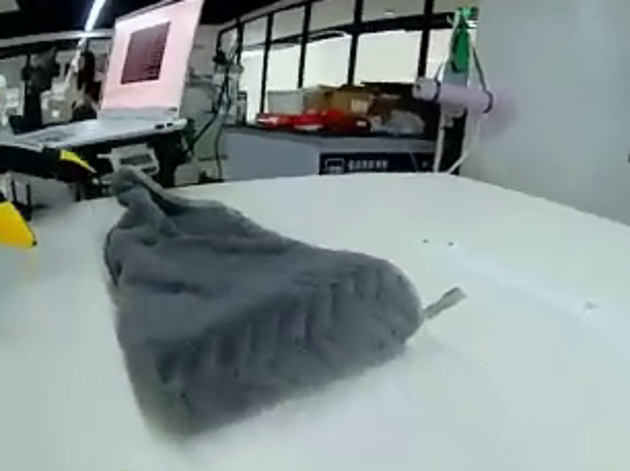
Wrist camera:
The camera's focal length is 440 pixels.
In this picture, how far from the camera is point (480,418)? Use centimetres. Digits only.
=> 22.5
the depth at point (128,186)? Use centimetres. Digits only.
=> 42.6
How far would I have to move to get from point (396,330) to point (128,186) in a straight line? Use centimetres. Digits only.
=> 31.5
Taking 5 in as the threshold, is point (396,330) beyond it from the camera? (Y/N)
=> Y.
